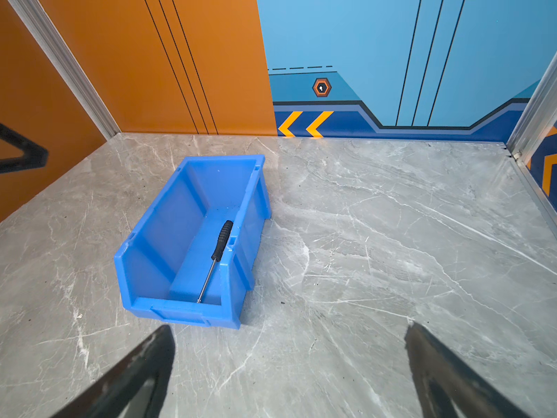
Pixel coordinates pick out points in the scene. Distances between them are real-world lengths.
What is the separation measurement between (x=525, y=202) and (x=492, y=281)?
18.4 cm

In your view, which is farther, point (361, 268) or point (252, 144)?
point (252, 144)

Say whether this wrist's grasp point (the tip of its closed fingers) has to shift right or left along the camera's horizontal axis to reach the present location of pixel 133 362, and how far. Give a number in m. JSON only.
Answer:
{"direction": "left", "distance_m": 0.049}

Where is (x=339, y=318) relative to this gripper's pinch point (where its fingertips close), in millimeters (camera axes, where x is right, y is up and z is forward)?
(79, -91, 221)

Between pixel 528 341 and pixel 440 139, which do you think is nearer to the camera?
pixel 528 341

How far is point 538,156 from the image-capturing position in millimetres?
469

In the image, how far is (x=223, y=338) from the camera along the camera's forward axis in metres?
0.327

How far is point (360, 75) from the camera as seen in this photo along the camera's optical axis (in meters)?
0.523

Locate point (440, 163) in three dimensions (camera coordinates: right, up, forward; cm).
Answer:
(34.8, 9.1, 48.0)

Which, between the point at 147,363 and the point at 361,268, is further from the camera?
the point at 361,268

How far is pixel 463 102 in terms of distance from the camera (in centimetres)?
49.5

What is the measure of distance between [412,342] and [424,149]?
21.56 inches

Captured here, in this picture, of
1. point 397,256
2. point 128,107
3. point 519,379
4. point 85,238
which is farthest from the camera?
point 128,107

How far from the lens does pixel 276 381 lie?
284mm

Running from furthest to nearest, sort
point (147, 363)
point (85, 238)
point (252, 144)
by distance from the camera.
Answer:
point (252, 144) > point (85, 238) > point (147, 363)

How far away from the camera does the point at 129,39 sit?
631 millimetres

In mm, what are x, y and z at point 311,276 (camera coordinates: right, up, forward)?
(53, -97, 362)

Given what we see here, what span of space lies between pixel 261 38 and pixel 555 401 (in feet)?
2.315

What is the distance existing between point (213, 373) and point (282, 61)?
0.587 m

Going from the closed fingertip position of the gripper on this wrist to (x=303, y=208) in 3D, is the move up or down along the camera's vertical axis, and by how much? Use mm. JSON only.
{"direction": "up", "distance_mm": 49}

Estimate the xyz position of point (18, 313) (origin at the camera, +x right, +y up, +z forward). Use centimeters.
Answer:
(-42.4, -16.0, 41.1)

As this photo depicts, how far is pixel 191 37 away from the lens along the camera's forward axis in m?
0.579

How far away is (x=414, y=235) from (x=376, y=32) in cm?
39.1

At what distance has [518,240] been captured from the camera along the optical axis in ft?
1.121

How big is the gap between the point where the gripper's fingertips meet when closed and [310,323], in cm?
24.7

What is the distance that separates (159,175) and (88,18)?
429 mm

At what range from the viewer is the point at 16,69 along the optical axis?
0.631 m
